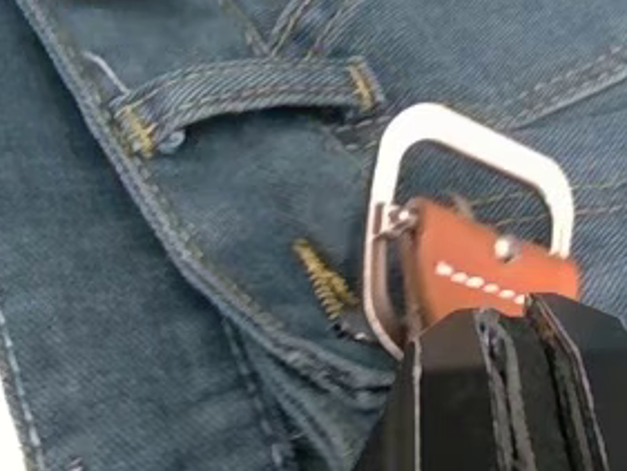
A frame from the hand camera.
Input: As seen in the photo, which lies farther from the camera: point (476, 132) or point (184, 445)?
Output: point (476, 132)
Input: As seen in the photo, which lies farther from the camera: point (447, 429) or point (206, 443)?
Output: point (206, 443)
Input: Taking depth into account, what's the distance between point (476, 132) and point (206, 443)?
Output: 6.8 cm
